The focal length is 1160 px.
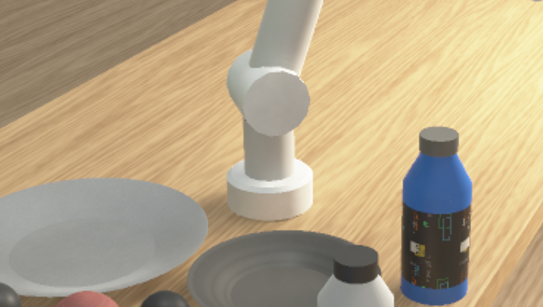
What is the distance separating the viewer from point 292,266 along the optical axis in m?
0.964

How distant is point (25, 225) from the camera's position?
1.038 metres

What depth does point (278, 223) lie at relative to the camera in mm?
1045

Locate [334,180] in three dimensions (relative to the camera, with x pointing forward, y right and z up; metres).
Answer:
(1.125, 0.061, -0.026)

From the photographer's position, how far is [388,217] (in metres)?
1.050

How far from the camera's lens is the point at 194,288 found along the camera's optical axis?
2.970 feet

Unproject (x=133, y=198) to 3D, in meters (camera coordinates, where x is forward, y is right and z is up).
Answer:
(1.067, -0.126, -0.041)

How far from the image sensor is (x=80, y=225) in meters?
1.043

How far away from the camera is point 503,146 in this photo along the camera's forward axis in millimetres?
1190

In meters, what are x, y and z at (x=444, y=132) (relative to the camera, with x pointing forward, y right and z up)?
(0.882, 0.132, 0.016)

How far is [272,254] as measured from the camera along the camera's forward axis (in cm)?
97.2

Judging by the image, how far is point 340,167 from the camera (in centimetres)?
115.3
